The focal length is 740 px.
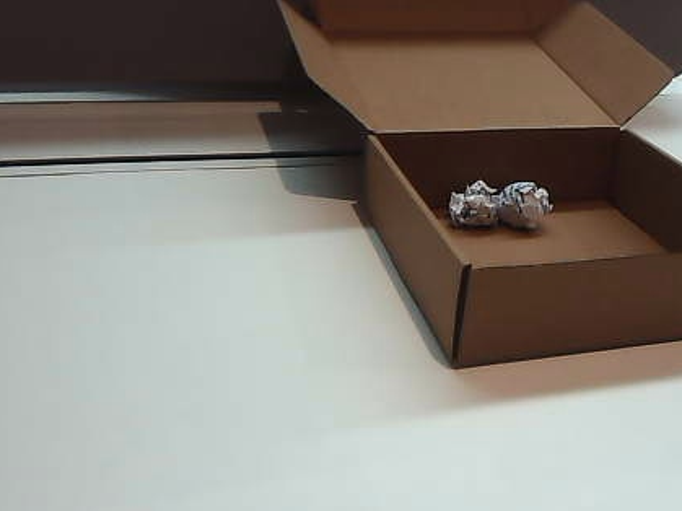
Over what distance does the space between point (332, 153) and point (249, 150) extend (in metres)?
0.07

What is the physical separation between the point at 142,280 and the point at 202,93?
32.6 cm

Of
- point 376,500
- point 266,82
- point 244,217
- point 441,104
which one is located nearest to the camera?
point 376,500

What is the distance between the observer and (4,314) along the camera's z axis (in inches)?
16.71

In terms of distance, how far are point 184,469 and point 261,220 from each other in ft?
0.77

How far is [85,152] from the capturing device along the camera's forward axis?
618mm

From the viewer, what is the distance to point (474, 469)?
0.33 meters

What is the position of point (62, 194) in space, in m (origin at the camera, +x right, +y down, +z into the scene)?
(-0.195, -0.042, 0.553)

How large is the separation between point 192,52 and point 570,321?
0.47m

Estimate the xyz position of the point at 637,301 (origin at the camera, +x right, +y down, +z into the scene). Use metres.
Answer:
(0.163, 0.025, 0.393)

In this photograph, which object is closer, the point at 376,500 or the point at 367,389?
the point at 376,500

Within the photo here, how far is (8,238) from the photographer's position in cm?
49.7

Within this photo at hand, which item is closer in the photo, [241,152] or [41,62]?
[241,152]

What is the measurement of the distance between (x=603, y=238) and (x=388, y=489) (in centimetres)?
29.4

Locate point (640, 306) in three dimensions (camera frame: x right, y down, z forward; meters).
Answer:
(0.166, 0.028, 0.395)

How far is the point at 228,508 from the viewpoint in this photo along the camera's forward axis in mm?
308

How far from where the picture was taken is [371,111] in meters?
0.56

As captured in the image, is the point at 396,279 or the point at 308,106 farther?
the point at 308,106

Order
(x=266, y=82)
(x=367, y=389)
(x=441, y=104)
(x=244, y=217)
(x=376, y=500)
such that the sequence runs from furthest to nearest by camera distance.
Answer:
(x=266, y=82)
(x=441, y=104)
(x=244, y=217)
(x=367, y=389)
(x=376, y=500)

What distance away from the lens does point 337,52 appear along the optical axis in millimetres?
640

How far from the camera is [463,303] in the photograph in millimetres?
371

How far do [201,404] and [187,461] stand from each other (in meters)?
0.04

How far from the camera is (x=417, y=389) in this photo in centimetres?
37.5
